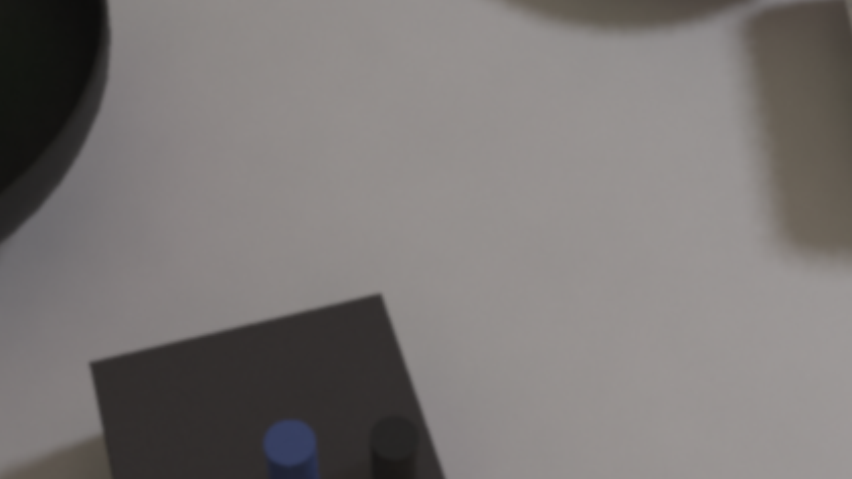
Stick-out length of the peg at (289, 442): 29 mm
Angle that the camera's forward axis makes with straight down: 36°
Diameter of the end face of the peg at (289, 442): 14 mm
